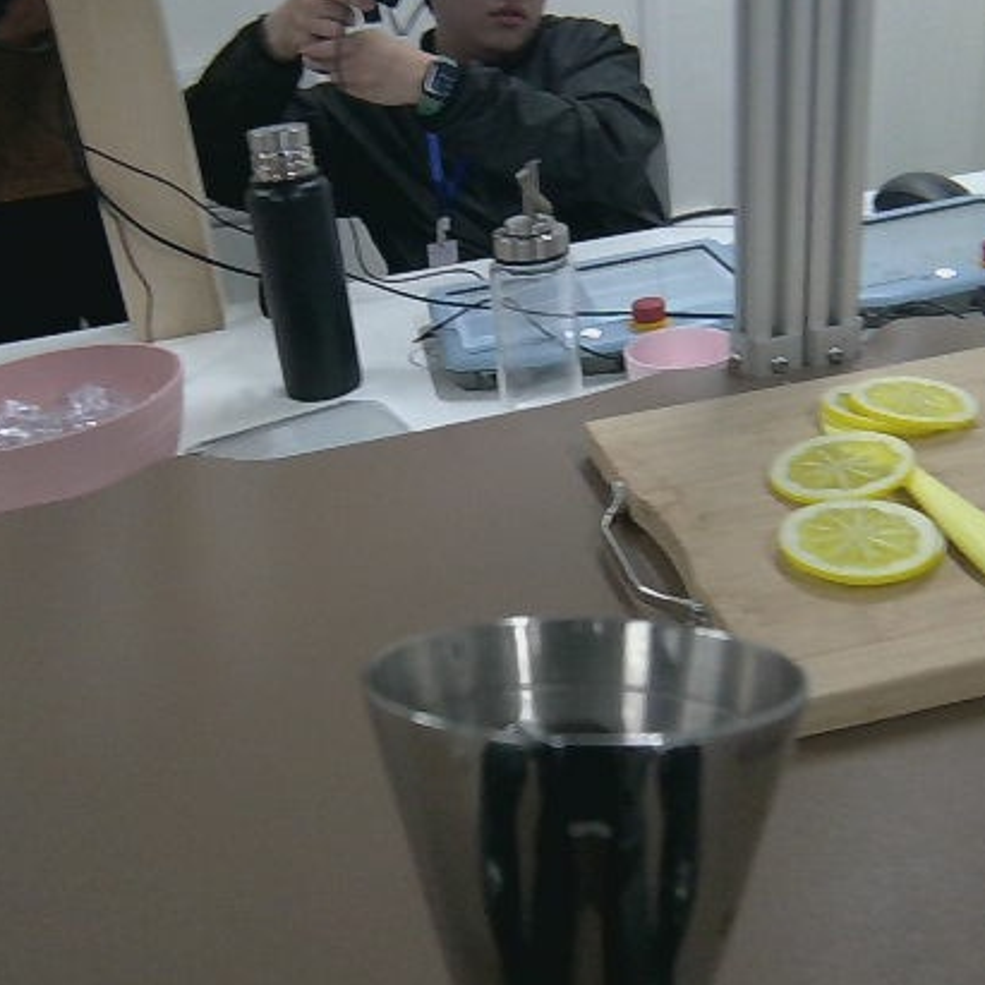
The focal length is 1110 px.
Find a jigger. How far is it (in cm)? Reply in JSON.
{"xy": [583, 768], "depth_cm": 10.8}
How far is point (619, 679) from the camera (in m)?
0.157
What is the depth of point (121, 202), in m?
1.118
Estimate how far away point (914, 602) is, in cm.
39.7
